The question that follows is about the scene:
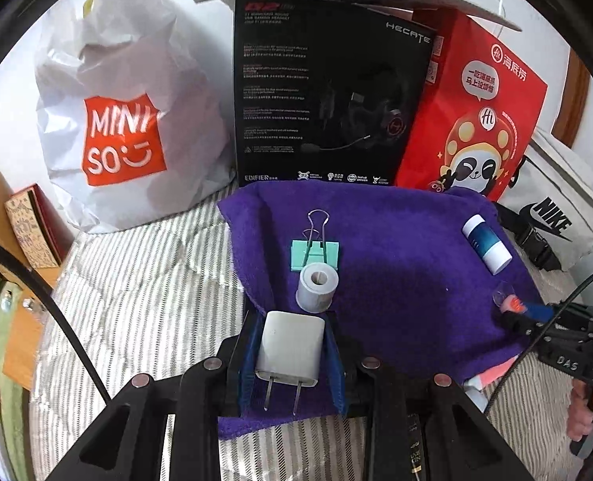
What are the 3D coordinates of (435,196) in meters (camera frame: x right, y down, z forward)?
(0.175, -0.058, 0.266)

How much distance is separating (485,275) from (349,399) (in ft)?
0.89

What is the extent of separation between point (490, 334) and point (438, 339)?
75mm

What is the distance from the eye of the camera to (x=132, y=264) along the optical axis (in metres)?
0.21

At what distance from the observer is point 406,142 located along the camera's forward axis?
26.3 cm

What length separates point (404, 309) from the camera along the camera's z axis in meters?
0.19

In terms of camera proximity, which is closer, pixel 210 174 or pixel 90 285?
pixel 90 285

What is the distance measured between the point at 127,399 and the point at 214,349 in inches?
4.75

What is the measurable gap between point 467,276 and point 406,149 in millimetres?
172

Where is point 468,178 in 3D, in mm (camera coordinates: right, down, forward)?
(248, -94, 278)

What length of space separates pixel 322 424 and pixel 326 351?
8.6cm

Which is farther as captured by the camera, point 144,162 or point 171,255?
point 171,255

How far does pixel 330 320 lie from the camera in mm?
104

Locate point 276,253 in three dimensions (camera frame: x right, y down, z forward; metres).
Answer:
(-0.018, 0.012, 0.222)

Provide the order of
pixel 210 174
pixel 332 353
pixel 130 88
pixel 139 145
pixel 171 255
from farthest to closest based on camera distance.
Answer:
pixel 210 174 → pixel 171 255 → pixel 139 145 → pixel 130 88 → pixel 332 353

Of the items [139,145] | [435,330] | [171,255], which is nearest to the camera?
[139,145]

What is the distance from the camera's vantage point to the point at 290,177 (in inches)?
11.38

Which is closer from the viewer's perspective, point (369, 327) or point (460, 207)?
point (369, 327)

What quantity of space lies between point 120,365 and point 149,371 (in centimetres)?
3.0

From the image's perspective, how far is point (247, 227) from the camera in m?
0.20

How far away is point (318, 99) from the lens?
0.22m

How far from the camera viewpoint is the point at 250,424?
0.398 ft

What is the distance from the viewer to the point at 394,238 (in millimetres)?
250
